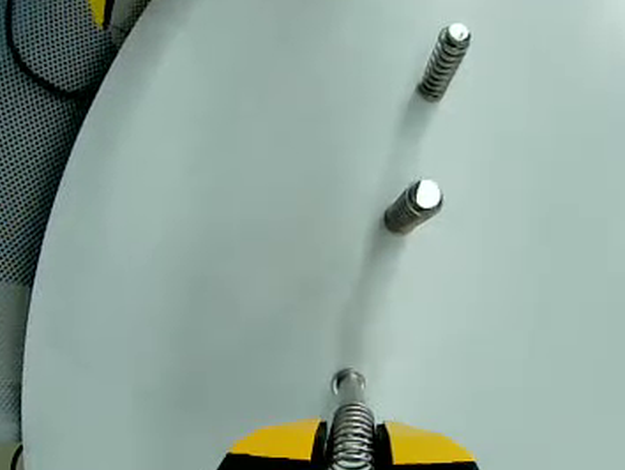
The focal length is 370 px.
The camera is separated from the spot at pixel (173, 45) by 0.215 m.
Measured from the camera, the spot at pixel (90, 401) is 0.186 m away.
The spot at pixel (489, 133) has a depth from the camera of 0.199 m.
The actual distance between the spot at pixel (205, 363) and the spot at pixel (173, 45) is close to 0.199 m.
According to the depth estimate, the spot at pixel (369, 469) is 0.086 m from the camera.
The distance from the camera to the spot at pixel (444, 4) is 0.213 m.
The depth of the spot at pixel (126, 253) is 0.197 m.
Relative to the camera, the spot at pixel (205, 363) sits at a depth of 0.187 m.
